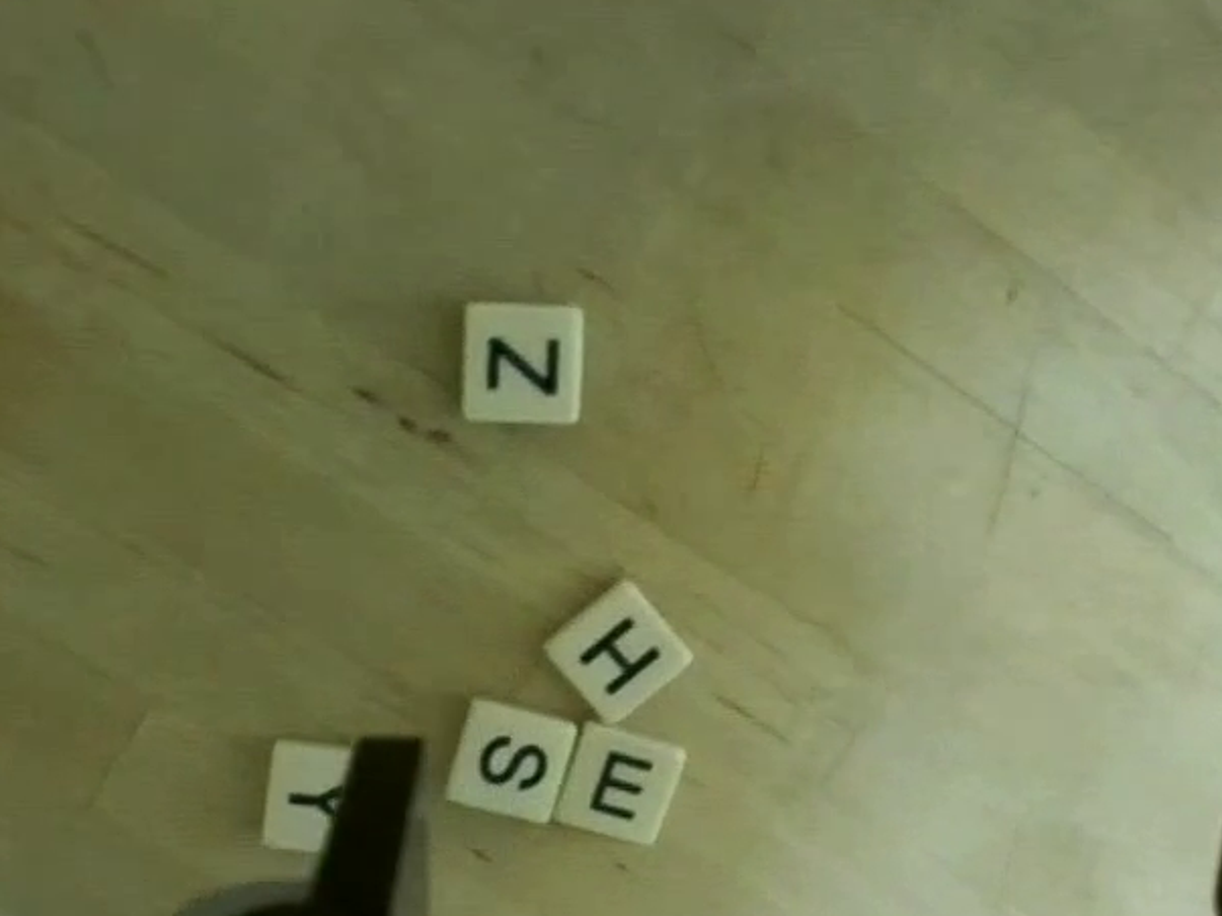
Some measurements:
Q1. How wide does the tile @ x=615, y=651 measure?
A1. ~1.9 cm

